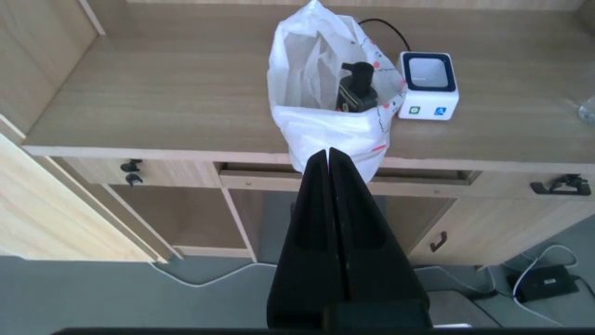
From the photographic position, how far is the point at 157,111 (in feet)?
1.96

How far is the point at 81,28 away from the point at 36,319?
1000 mm

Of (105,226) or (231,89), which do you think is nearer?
(231,89)

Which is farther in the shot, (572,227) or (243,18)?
(572,227)

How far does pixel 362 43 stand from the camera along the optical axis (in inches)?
22.50

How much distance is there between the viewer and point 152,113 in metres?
0.59

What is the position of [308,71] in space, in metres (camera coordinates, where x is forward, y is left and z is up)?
(0.638, -0.027, 0.212)

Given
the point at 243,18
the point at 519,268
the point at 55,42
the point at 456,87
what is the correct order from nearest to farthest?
the point at 456,87 → the point at 55,42 → the point at 243,18 → the point at 519,268

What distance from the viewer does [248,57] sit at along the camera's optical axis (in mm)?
691

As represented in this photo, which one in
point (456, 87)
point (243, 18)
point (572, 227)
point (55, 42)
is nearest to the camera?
point (456, 87)

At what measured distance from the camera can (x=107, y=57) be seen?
2.273 ft

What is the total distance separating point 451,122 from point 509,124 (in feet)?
0.36

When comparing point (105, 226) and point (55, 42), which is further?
point (105, 226)

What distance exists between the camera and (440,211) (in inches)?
29.91

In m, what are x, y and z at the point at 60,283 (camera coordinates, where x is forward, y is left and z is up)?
(1.149, 0.860, -0.399)

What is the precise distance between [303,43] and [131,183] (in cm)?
45.3

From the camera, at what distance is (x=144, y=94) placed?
24.57 inches

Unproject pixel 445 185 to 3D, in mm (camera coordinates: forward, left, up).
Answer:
(631, -307, -23)

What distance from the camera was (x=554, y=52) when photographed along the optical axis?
70.6 cm

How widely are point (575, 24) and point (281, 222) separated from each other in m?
1.06

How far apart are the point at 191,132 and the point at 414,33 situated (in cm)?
57.1

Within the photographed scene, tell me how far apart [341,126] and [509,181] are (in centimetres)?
39.5

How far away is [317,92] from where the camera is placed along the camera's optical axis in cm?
61.1
